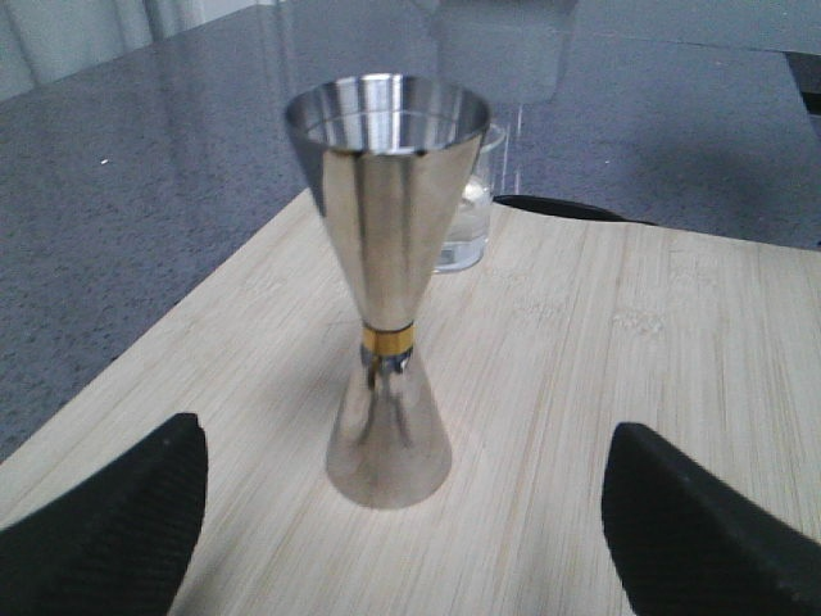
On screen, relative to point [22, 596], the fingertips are higher.
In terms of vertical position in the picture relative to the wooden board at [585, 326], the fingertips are further down.
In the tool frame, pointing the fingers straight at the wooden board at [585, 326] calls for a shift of 2.9 inches to the right and 1.5 inches down.
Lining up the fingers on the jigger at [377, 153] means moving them 0.2 inches to the left and 2.1 inches up.
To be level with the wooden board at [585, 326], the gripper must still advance 5.6 inches.
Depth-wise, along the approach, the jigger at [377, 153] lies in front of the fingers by 1.0 inches.
